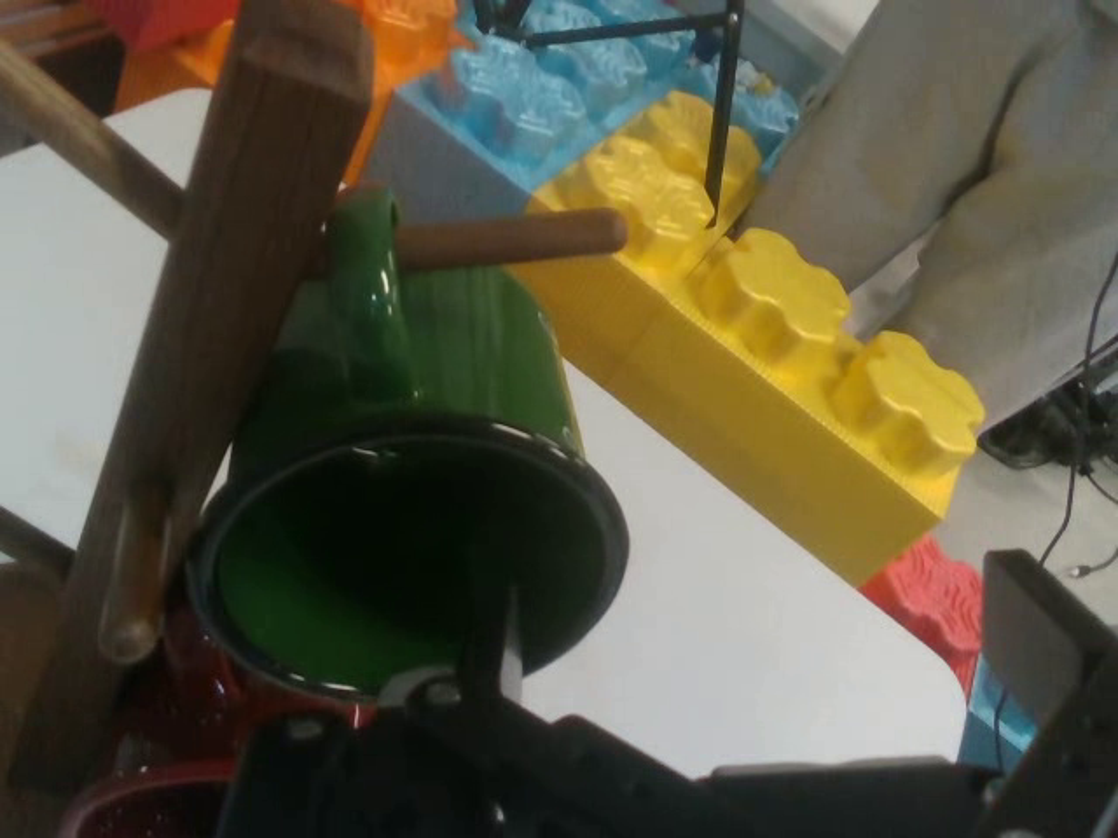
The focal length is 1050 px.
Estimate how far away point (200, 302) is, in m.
0.197
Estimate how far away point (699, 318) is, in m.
0.908
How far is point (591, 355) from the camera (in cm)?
96.2
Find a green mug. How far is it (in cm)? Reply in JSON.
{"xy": [409, 467], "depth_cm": 28.2}
